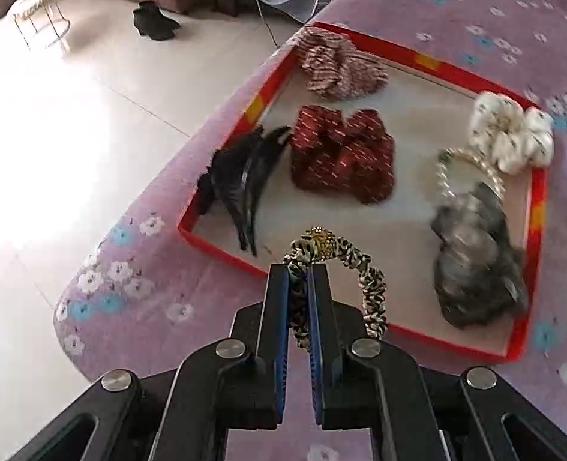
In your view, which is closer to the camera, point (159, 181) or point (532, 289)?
point (532, 289)

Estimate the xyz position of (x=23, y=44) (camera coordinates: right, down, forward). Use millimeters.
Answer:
(-1774, -1158, 1786)

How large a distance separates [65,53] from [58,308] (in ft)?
6.684

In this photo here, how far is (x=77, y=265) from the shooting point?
113.3 cm

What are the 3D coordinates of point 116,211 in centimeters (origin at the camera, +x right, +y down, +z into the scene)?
(-59.1, -5.3, 121.1)

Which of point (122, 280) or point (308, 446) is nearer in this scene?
point (308, 446)

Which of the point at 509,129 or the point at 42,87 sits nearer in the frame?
the point at 509,129

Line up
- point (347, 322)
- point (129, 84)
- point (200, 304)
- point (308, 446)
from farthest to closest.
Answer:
point (129, 84)
point (200, 304)
point (308, 446)
point (347, 322)

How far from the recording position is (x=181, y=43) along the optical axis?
1572mm

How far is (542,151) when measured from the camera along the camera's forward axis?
0.268 meters

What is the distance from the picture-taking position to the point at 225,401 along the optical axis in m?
0.073

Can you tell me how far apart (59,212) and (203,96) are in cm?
74.2

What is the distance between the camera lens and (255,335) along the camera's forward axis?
9.2 cm

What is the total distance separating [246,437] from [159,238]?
16.6 cm

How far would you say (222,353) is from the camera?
0.082m

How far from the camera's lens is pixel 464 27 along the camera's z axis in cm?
40.3

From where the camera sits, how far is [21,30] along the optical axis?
1.837 meters

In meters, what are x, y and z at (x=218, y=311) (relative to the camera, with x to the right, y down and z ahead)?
(-0.047, 0.059, 0.263)

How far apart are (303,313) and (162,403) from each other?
62 millimetres

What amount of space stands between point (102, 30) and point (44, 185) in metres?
1.050

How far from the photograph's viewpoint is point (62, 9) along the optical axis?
1922 mm

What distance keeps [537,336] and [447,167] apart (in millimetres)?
169

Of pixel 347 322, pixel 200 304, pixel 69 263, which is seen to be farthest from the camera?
pixel 69 263
